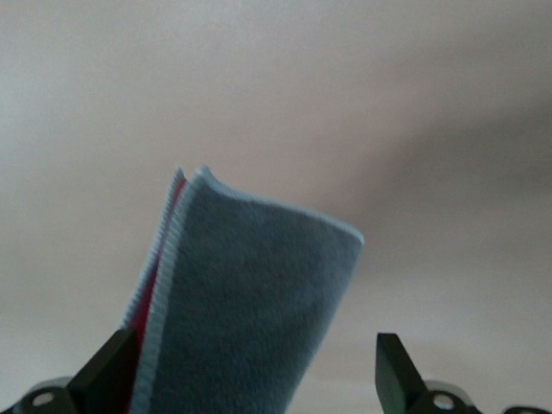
* **Image up/down needed from the tool axis for the cloth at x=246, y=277:** up
* **the cloth side-to-side offset from the gripper axis:** left by 0.8 cm
* **fingertip plane to the cloth:** 2.5 cm
